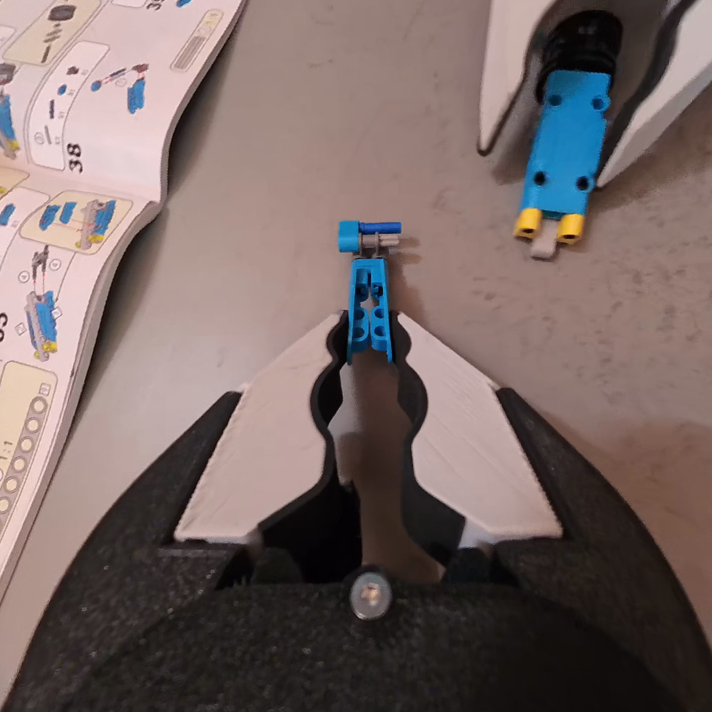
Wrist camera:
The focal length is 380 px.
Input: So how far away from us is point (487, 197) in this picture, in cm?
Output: That's 16 centimeters.
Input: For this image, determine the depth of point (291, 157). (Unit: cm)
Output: 18 centimeters from the camera.
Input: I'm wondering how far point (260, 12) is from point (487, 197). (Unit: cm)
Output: They're about 16 centimeters apart.
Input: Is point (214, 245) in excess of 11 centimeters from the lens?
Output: yes
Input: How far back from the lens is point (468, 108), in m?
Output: Depth: 0.17 meters.
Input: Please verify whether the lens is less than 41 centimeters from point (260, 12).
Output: yes
